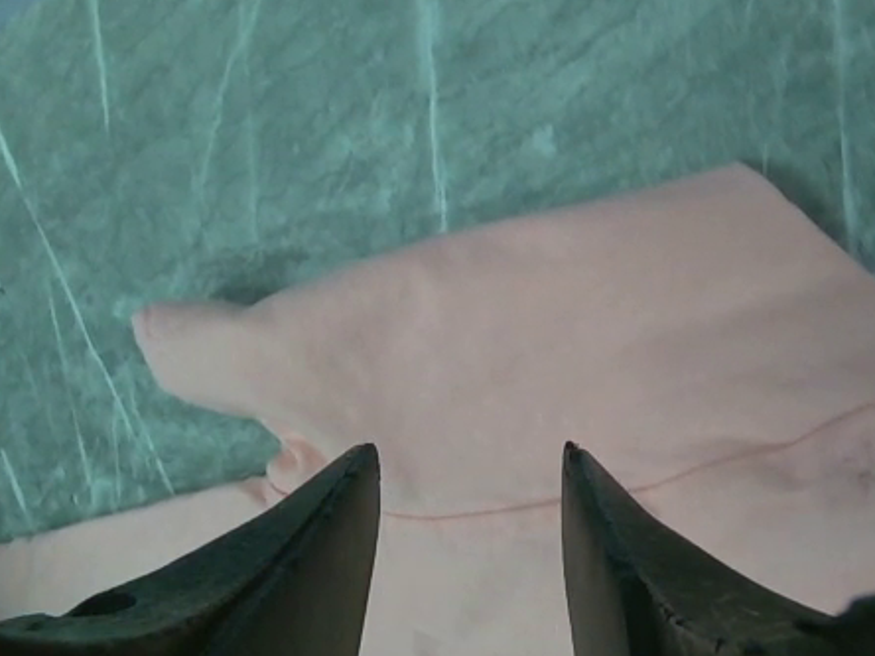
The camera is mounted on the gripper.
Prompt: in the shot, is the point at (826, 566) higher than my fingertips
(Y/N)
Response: N

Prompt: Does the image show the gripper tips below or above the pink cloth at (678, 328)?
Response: below

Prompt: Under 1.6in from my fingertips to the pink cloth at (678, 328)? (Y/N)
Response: N

